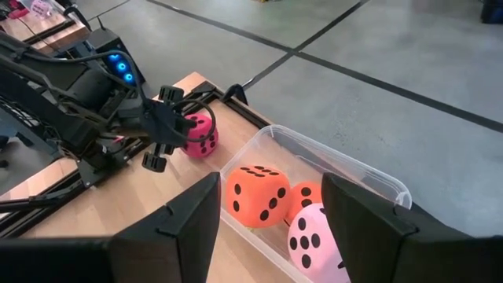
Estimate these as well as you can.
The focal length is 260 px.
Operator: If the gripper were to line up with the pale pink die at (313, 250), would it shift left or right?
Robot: Right
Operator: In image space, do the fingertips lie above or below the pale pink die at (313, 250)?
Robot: Above
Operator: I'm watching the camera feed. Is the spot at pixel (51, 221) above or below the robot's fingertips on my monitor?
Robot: Below
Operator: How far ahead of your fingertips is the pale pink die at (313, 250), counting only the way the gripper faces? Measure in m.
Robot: Roughly 0.154 metres
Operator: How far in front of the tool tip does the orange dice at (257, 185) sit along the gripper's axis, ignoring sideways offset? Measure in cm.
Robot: Roughly 23.1 centimetres
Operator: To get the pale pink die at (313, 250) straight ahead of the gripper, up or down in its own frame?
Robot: Down
